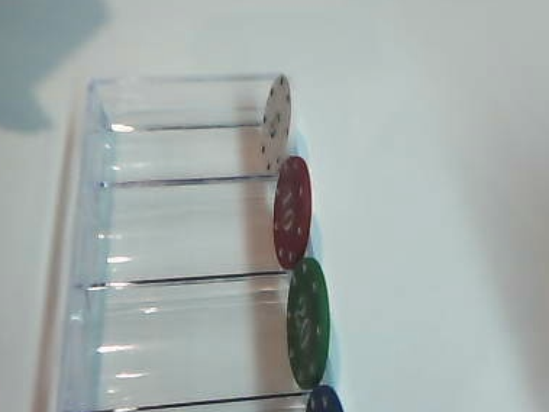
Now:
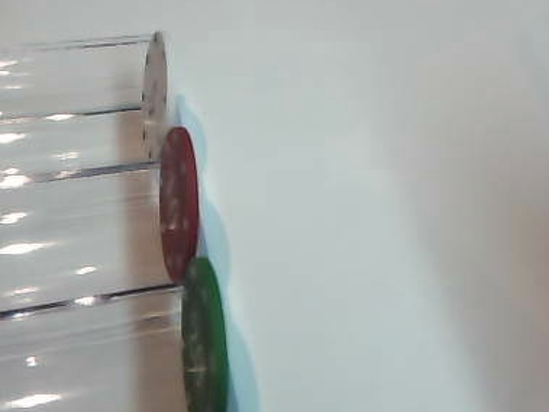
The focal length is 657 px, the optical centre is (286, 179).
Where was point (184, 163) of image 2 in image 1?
[301, 186]
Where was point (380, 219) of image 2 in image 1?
[442, 230]
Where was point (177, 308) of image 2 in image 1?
[284, 287]
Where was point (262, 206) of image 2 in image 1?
[350, 213]
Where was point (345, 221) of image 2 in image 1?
[414, 229]
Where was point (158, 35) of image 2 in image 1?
[284, 80]
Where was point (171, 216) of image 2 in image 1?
[286, 221]
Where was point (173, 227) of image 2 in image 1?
[287, 229]
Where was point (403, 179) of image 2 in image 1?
[464, 198]
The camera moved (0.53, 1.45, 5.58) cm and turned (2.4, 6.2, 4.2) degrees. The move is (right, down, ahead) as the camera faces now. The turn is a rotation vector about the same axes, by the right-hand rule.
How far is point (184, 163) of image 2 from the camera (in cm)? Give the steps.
In image 1: (301, 186)
Lens distortion: small
With the camera's turn undone = (301, 186) rotated by (-2.4, -6.2, -4.2) degrees = (231, 215)
Parallax in y = 215 − 163 = 52 px
Pixels from centre = 215 − 179 = 36 px
Depth = (focal length × move down − pixels from centre × move ahead) ÷ parallax = (657 × 1.45 − 36 × 5.58) ÷ 52 = (952.65 − 200.88) ÷ 52 = 751.77 ÷ 52 = 14.5 cm
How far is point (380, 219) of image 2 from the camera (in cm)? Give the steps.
In image 1: (442, 230)
Lens distortion: small
With the camera's turn undone = (442, 230) rotated by (-2.4, -6.2, -4.2) degrees = (373, 248)
Parallax in y = 248 − 219 = 29 px
Pixels from centre = 248 − 179 = 69 px
Depth = (focal length × move down − pixels from centre × move ahead) ÷ parallax = (657 × 1.45 − 69 × 5.58) ÷ 29 = (952.65 − 385.02) ÷ 29 = 567.63 ÷ 29 = 19.6 cm
